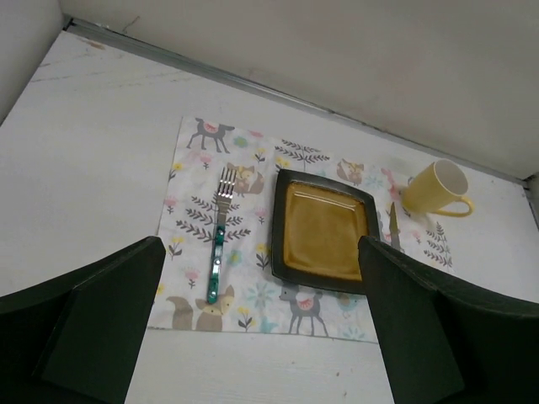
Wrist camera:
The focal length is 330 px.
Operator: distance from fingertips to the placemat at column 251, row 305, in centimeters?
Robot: About 34.3 centimeters from the placemat at column 251, row 305.
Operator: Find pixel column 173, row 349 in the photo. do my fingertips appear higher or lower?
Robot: In the photo, the fingertips appear higher than pixel column 173, row 349.
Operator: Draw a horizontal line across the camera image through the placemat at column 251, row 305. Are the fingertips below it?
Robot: No.
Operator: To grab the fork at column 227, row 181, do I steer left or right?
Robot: Left, as far as I can tell.
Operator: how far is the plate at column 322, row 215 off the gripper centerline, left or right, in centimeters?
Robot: Roughly 9.6 centimeters to the right.
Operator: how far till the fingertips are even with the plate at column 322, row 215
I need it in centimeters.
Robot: Around 27.0 centimeters to go.
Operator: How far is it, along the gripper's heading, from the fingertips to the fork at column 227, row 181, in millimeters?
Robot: That'd be 294 millimeters.
